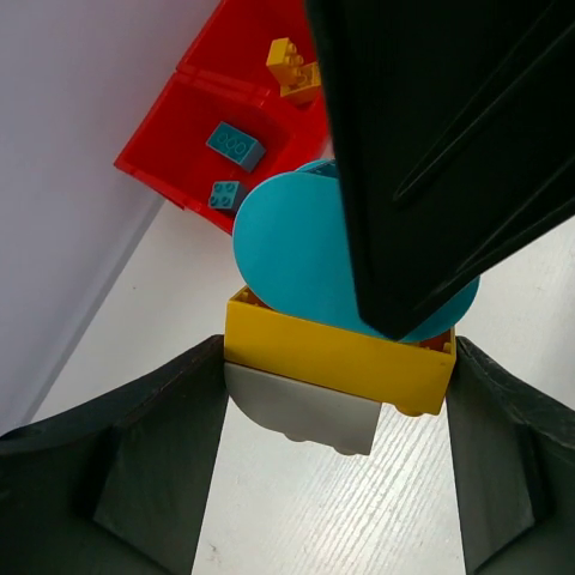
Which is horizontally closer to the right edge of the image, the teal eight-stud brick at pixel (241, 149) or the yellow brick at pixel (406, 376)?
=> the yellow brick
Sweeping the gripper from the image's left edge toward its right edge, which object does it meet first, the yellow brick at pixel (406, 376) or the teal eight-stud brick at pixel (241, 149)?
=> the teal eight-stud brick
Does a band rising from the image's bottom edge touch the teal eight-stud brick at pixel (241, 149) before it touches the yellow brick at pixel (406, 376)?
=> no
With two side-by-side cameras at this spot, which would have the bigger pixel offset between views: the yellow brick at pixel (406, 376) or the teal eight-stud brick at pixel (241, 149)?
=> the yellow brick
